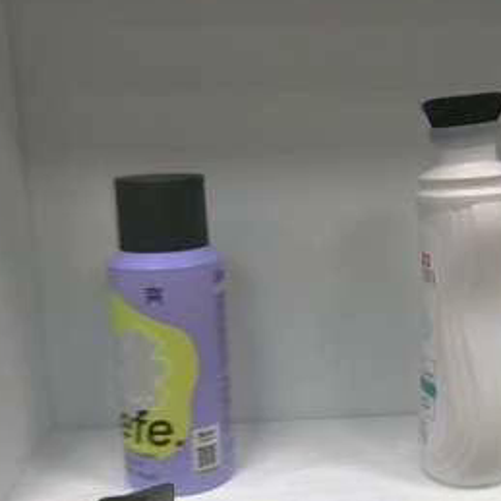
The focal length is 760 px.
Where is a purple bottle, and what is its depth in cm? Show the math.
Location: (165, 275)
Edge pixels: (160, 174), (176, 492)
Size in pixels = sqrt((176 - 160)^2 + (492 - 174)^2) = 318 px
True size ≈ 11.9 cm
Depth = focal length * true size / size in pixels = 760 * 11.9 / 318 = 28.4 cm
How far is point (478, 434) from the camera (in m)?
0.281
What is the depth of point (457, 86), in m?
0.326
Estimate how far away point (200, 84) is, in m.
0.319
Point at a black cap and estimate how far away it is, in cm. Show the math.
Location: (161, 207)
Edge pixels: (116, 215), (203, 209)
Size in pixels = sqrt((203 - 116)^2 + (215 - 209)^2) = 87 px
True size ≈ 3.1 cm
Depth = focal length * true size / size in pixels = 760 * 3.1 / 87 = 27.1 cm
